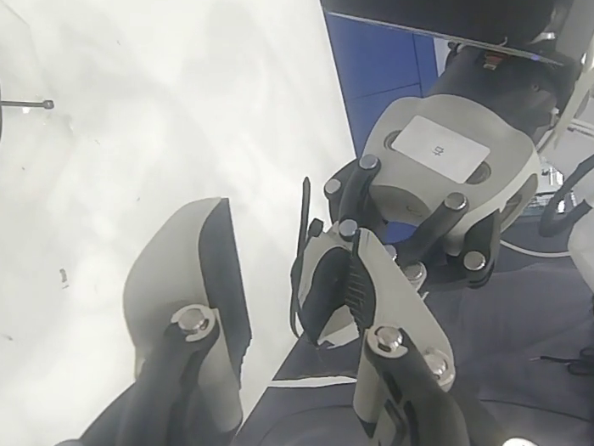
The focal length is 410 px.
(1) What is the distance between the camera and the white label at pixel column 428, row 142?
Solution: 180 mm
